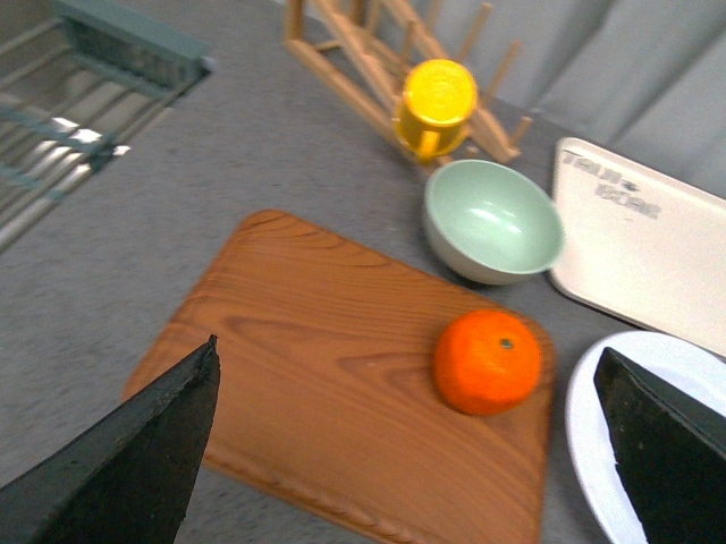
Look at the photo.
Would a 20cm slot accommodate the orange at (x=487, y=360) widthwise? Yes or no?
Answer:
yes
